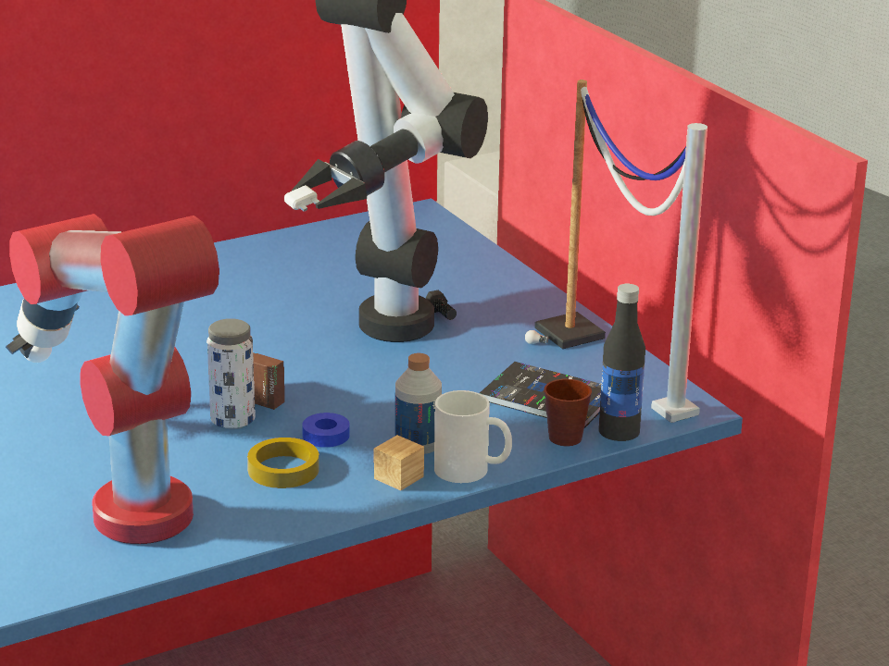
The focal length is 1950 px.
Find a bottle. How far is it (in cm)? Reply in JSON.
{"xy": [622, 371], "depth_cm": 276.1}
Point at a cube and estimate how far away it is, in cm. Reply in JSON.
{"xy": [398, 462], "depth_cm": 266.3}
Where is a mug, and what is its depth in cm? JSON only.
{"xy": [465, 437], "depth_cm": 266.8}
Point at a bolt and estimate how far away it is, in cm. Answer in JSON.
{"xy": [441, 304], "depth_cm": 315.5}
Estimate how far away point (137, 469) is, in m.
2.53
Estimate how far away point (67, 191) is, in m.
3.24
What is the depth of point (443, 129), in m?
2.85
